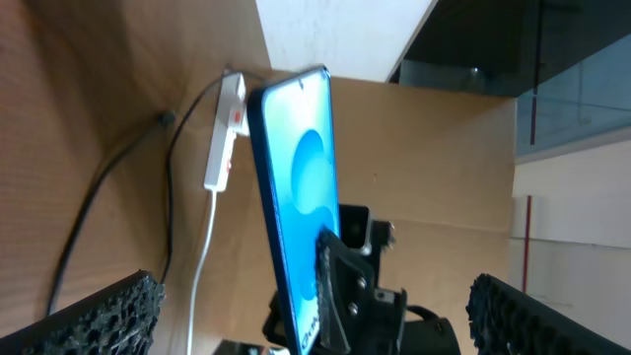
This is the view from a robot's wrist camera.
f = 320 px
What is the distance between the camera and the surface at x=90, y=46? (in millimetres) 232 millimetres
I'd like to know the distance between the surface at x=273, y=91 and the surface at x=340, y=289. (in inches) 5.7 inches
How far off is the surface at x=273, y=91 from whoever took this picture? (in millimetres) 131 millimetres
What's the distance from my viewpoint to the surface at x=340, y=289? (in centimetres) 21.8 centimetres
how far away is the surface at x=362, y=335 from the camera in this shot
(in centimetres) 21.5 centimetres
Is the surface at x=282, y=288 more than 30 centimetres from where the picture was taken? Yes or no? no
